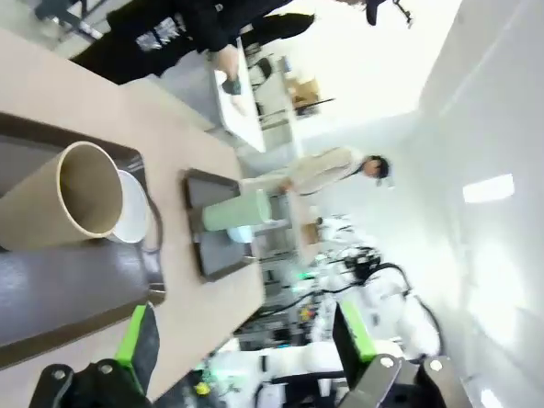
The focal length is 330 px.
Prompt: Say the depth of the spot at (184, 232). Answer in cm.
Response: About 74.0 cm.

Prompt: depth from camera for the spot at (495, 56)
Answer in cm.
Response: About 204.5 cm.

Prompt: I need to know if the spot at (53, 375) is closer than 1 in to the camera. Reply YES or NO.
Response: NO.

